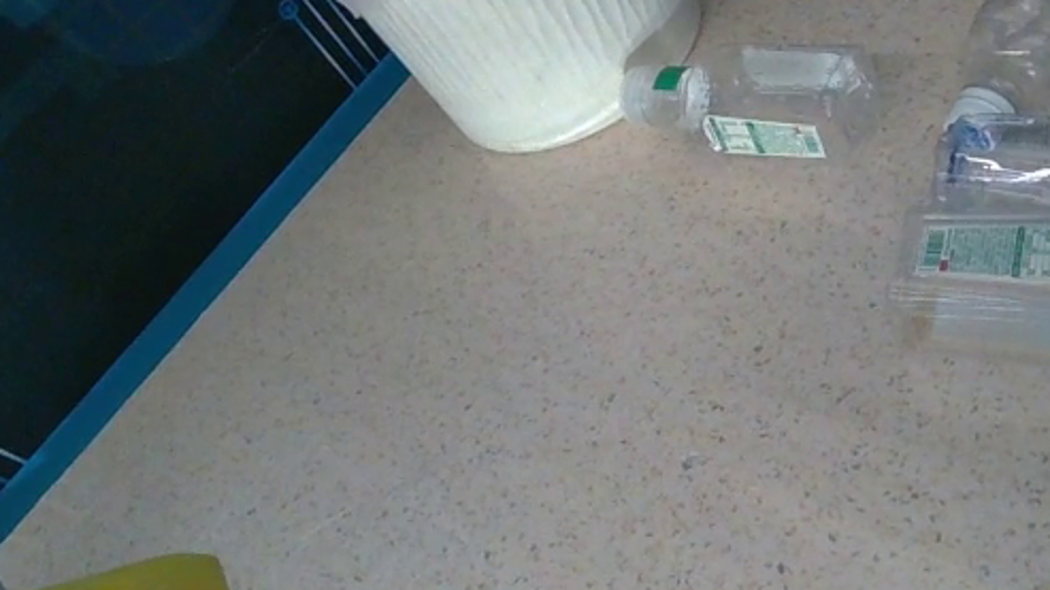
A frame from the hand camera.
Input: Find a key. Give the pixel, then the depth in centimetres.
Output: I don't see any key in this image.
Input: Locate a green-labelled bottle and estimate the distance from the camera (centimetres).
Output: (1010, 252), 35.1 cm
